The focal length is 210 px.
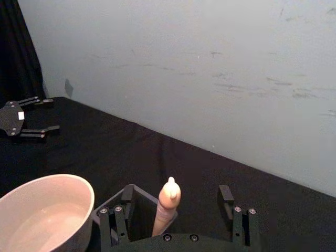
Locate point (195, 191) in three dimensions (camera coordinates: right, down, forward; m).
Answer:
(0.052, 0.119, 0.380)

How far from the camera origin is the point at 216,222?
323 millimetres

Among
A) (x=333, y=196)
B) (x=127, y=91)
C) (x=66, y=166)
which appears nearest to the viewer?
(x=333, y=196)

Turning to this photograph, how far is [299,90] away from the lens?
330 millimetres

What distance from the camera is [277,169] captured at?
1.332ft

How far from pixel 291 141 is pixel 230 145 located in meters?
0.118

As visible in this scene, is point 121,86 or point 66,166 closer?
point 66,166

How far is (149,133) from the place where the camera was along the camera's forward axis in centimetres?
56.2

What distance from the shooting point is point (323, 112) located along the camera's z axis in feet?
1.058

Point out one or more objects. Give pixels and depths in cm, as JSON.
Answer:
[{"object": "stirring spoon", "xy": [167, 209], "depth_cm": 16.2}]

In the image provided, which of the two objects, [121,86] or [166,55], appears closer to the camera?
[166,55]

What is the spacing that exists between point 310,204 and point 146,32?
0.468 m

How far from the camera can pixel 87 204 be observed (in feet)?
0.956

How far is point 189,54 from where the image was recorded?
1.410 feet

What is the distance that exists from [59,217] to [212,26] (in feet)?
1.348

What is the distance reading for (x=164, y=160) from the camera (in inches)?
18.14

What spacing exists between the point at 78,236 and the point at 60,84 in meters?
0.752

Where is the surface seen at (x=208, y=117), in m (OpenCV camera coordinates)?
(0.093, -0.020, 0.460)
